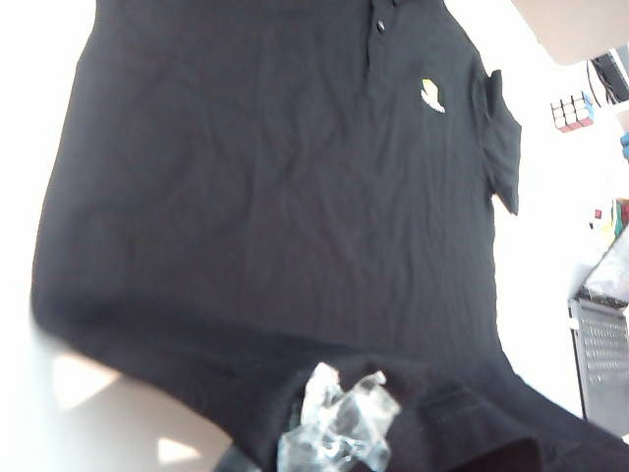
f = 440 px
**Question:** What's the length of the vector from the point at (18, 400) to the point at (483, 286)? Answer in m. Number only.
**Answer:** 0.465

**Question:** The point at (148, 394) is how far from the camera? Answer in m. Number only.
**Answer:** 0.239

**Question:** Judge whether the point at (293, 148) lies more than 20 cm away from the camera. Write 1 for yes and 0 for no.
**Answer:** 1

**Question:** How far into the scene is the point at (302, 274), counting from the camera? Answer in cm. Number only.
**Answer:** 32.8

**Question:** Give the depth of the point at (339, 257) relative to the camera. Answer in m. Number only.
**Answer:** 0.360

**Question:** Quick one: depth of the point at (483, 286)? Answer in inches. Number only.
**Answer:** 20.9

